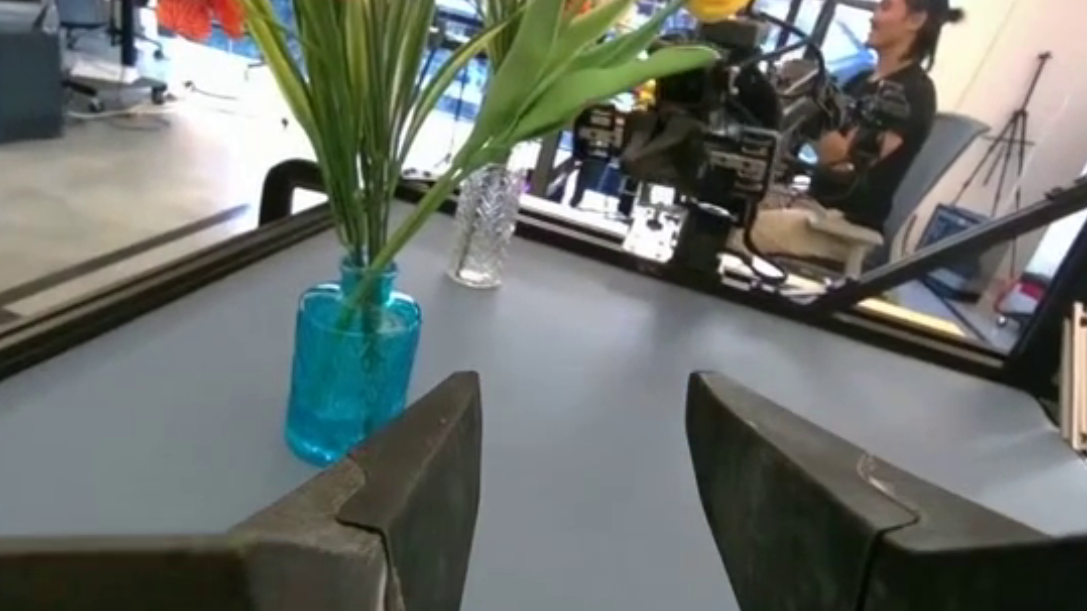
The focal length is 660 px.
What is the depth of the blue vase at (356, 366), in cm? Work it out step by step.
Actual span: about 6.0 cm
Edge pixels: (293, 360), (409, 372)
Span in the image = sqrt((409 - 293)^2 + (372 - 360)^2) = 117 px
Depth = focal length * actual span / span in the image = 660 * 6.0 / 117 = 33.8 cm
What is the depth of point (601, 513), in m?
0.359
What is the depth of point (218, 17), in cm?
20.9
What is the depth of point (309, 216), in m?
0.622
